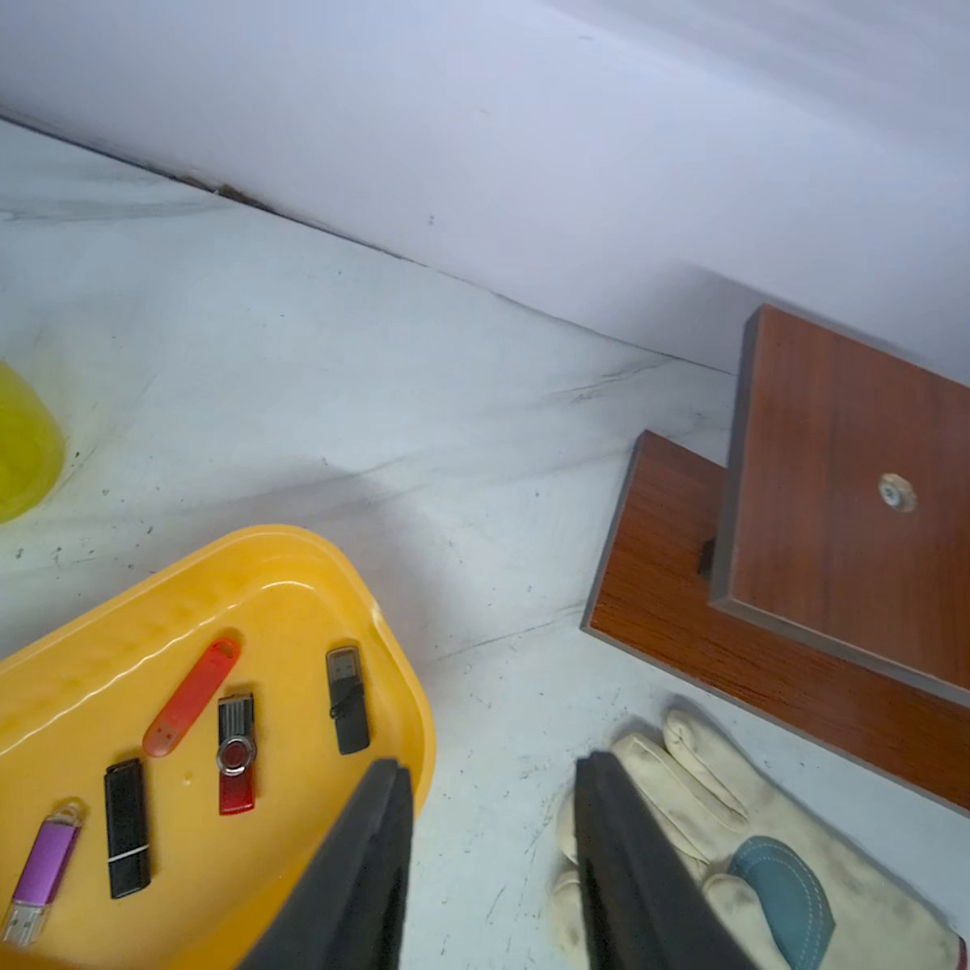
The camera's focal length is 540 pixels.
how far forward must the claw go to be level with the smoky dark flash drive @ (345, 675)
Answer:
17 cm in the pointing direction.
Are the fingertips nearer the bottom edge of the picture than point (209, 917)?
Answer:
No.
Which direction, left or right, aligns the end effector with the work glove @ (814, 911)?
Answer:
I'd say right.
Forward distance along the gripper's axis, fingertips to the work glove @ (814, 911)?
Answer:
12 cm in the pointing direction.
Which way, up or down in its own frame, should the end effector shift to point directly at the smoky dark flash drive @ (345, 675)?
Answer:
Shift down.
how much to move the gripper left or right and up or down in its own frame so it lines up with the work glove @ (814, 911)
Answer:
Go 19 cm to the right and 28 cm down.
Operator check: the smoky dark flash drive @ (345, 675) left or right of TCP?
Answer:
My answer: left.
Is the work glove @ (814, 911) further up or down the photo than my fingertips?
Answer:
The work glove @ (814, 911) is further down in the photo.
